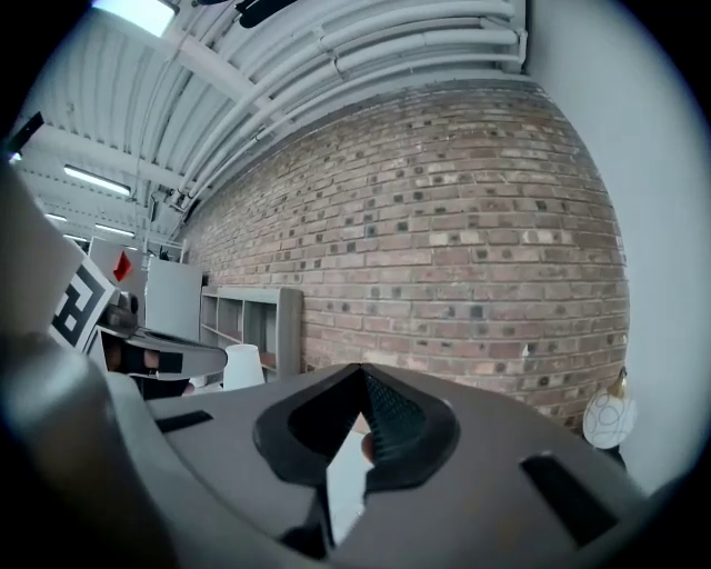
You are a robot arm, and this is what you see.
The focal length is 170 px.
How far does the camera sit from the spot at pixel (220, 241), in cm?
119.1 cm
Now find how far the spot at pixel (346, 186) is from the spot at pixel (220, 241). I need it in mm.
1258 mm
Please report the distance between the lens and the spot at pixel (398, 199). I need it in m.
0.583 m
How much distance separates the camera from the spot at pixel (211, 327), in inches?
32.5 in
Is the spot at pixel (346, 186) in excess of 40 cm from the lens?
yes
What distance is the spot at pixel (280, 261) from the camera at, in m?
0.804 m
